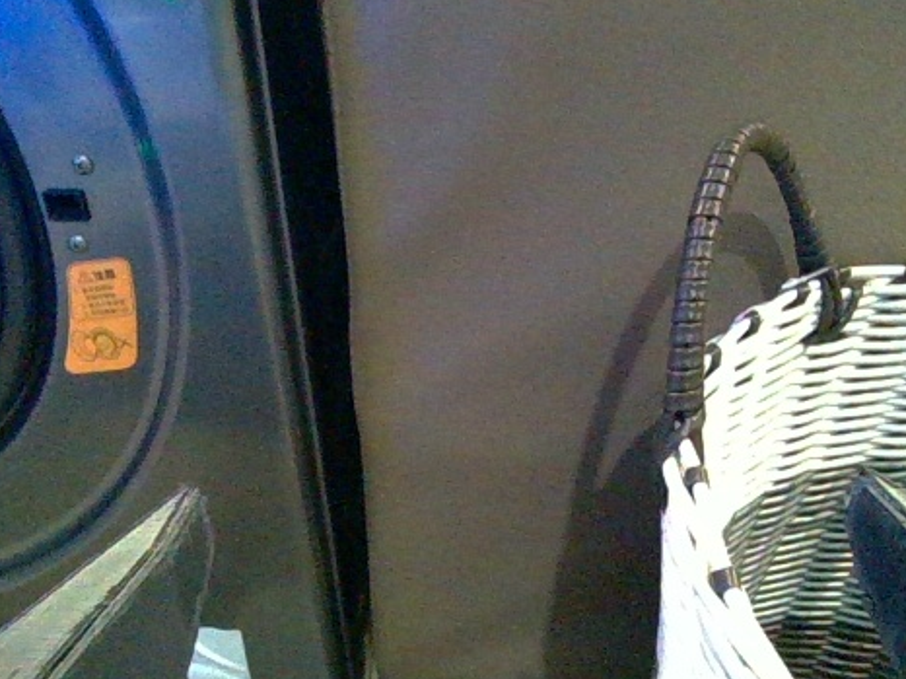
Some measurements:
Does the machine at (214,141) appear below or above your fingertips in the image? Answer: above
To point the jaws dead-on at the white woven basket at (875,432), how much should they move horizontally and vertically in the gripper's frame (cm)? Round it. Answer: right 21 cm; down 18 cm
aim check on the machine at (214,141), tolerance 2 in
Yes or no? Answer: no
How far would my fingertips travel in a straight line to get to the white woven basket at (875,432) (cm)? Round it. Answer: around 37 cm
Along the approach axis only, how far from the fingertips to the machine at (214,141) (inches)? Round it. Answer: around 9 in
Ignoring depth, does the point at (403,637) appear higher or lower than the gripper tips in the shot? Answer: lower
